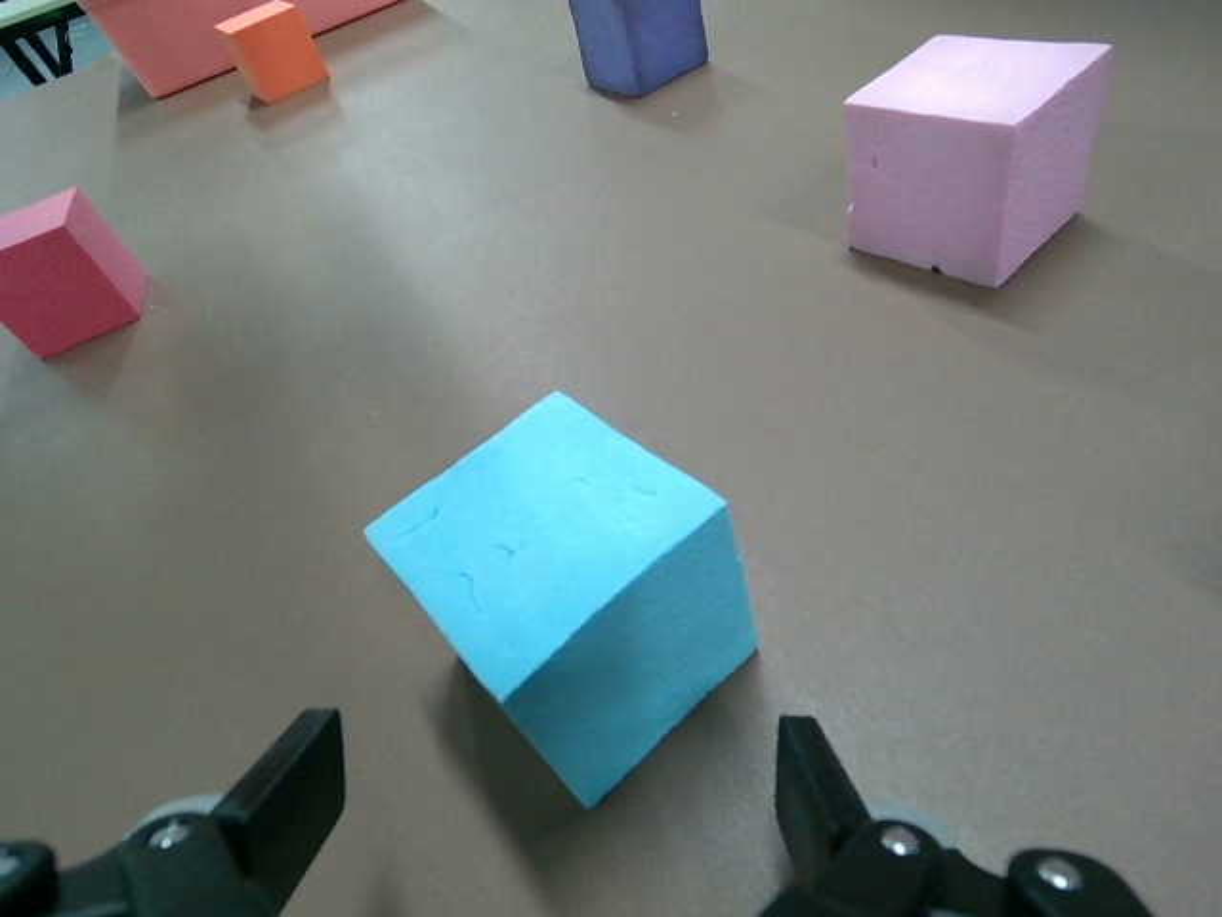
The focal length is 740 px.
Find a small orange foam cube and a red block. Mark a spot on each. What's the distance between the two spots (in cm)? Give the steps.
Small orange foam cube: pixel (270, 39), depth ≈ 63.3 cm
Red block: pixel (73, 285), depth ≈ 39.3 cm
Gap across the image ≈ 27.1 cm
Depth gap = 63.3 − 39.3 = 24.0 cm
Straight-line distance = √(gap across the image² + depth gap²) = √(27.1² + 24.0²) = 36.2 cm
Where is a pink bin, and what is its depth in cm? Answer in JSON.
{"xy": [167, 39], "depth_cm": 74.5}
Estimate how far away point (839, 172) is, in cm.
34.3
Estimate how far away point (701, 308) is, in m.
0.297
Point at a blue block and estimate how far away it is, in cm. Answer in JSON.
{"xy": [569, 562], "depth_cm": 14.5}
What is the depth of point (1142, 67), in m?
0.342
